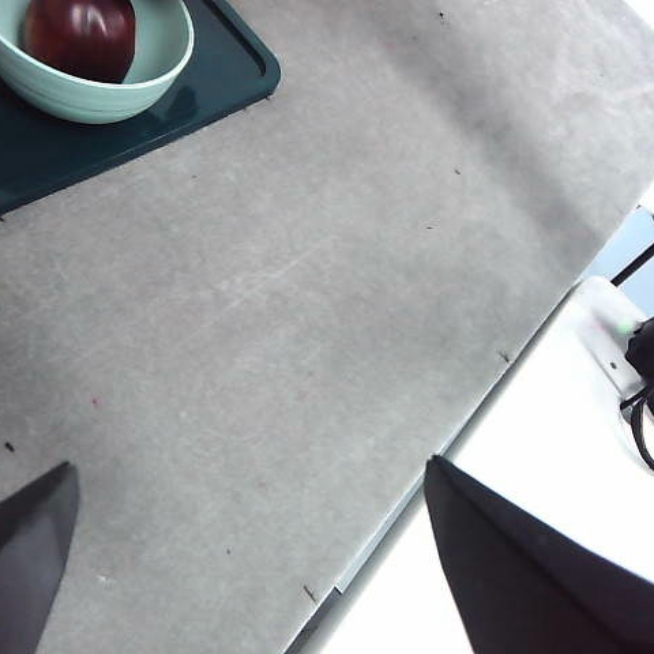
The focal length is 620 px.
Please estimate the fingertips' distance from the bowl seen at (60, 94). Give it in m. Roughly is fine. about 0.27 meters
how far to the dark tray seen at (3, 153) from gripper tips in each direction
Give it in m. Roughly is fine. 0.14 meters to the left; 0.04 meters up; 0.25 meters forward
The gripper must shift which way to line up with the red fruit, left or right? left
